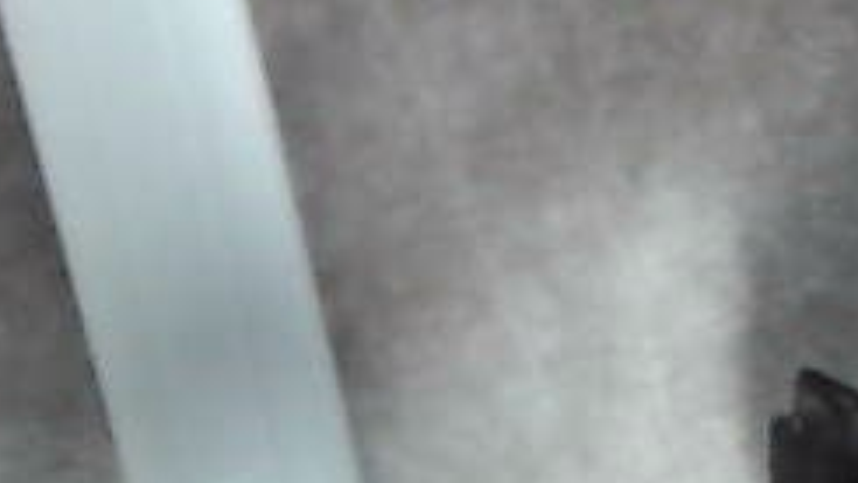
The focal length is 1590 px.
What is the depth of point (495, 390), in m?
0.138
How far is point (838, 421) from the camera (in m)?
0.123
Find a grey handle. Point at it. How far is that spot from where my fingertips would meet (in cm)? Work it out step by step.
Where the fingertips would meet: pixel (250, 431), depth: about 13.3 cm
Grey handle: pixel (124, 71), depth: about 12.2 cm
Forward = object depth - fingertip depth = 12.2 - 13.3 = -1.1 cm
Right of the fingertips: about -1.0 cm
Down from the fingertips: about -3.0 cm
Distance = sqrt(forward^2 + right^2 + down^2) = sqrt((-1.1)^2 + (-1.0)^2 + (-3.0)^2) = 3.3 cm
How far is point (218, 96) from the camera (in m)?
0.124
